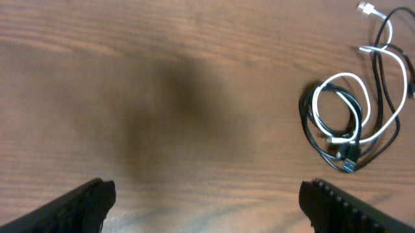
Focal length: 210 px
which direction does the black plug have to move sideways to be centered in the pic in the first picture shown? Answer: Left.
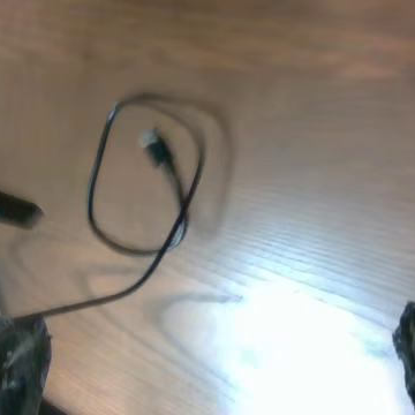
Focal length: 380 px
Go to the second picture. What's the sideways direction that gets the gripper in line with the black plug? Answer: Left.
